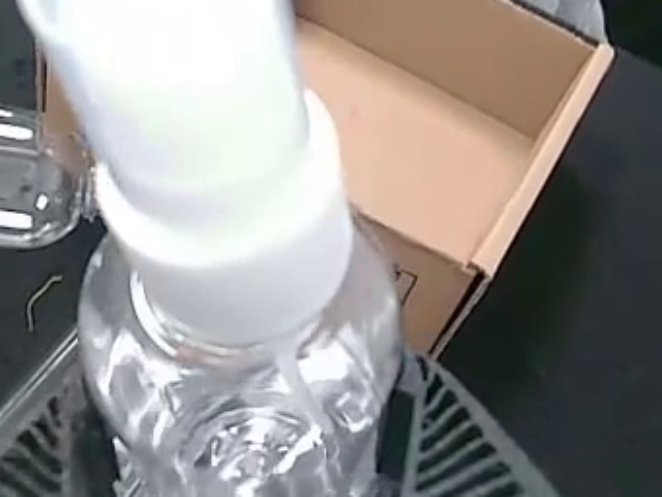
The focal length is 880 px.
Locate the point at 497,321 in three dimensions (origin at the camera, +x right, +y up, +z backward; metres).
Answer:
(0.056, -0.024, -0.301)

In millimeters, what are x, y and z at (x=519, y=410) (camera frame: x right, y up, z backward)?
(58, -50, -278)

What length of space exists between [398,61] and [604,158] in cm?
9.6

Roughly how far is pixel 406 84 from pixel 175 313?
0.30 meters

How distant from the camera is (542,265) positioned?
326 millimetres

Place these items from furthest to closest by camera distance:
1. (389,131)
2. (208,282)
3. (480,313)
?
1. (389,131)
2. (480,313)
3. (208,282)

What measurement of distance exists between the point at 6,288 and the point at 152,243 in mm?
187

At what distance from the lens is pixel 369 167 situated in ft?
1.11

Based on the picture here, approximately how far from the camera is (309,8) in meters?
0.39

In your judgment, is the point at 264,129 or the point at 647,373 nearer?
the point at 264,129

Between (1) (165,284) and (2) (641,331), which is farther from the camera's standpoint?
(2) (641,331)

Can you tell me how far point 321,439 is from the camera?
115 millimetres

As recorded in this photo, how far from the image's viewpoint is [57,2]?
0.07 m

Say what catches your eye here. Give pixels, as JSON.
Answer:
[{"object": "box", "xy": [529, 164]}, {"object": "clear bottle", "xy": [239, 397]}]

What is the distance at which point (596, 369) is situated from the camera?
298mm

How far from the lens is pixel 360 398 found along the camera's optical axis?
0.12 m

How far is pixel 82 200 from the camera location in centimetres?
27.0

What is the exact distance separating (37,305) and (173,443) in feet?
0.52
